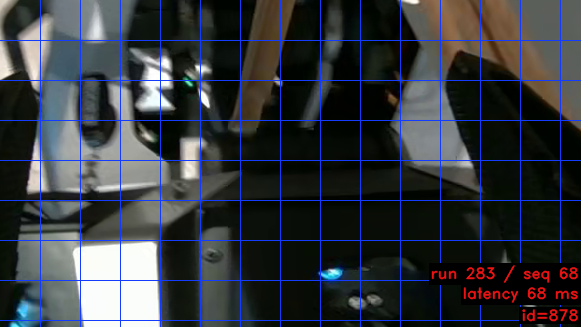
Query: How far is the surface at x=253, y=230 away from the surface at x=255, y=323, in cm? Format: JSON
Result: {"answer_cm": 7.0}
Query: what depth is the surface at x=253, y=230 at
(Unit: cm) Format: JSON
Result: {"answer_cm": 38.1}
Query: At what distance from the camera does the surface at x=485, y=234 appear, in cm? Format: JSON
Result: {"answer_cm": 41.5}
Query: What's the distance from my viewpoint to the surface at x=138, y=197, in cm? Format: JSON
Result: {"answer_cm": 39.3}
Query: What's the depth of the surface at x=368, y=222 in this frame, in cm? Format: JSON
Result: {"answer_cm": 39.8}
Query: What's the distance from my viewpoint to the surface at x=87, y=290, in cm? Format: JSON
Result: {"answer_cm": 37.9}
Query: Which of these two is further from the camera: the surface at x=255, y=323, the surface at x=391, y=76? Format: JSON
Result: {"answer": "surface at x=391, y=76"}
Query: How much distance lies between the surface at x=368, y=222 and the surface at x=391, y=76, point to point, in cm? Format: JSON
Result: {"answer_cm": 37.2}
